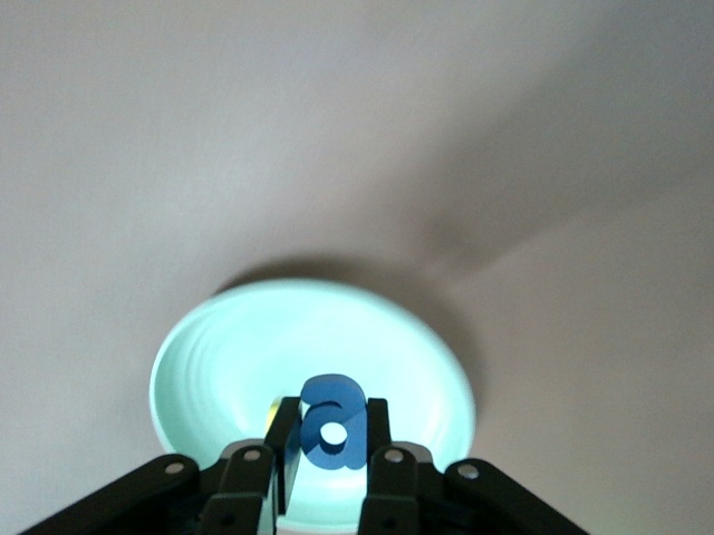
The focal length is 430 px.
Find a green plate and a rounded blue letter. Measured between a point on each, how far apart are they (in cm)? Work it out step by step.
Green plate: pixel (213, 357), depth ≈ 27.7 cm
Rounded blue letter: pixel (333, 421), depth ≈ 14.9 cm
Difference in the image plane ≈ 8.5 cm
Depth difference = 27.7 - 14.9 = 12.8 cm
Straight-line distance = sqrt(difference in the image plane^2 + depth difference^2) = sqrt(8.5^2 + 12.8^2) = 15.4 cm
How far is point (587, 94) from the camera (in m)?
0.202
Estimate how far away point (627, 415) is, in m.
0.278
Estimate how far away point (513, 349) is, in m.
0.263
